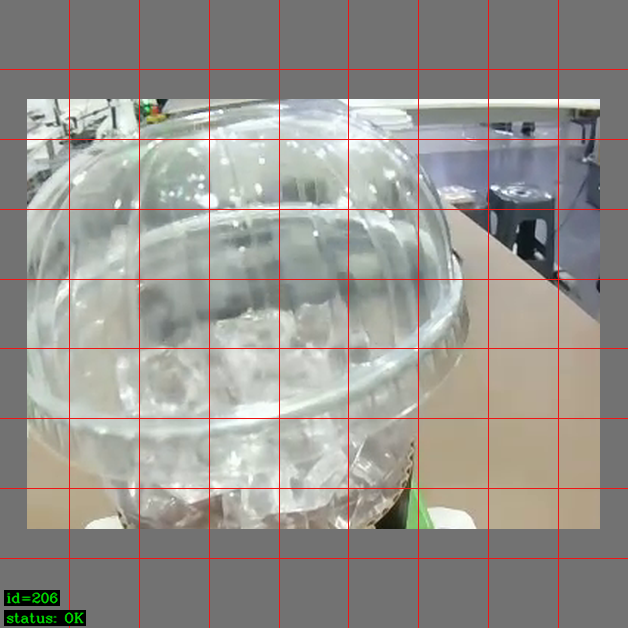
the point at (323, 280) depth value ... 7.5cm
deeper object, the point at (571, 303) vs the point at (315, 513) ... The point at (571, 303)
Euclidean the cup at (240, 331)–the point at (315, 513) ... 3.3cm
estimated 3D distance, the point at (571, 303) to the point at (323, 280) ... 57.6cm
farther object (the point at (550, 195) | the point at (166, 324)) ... The point at (550, 195)
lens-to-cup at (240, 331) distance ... 7.4cm
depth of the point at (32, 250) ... 7.7cm
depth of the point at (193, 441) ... 7.1cm
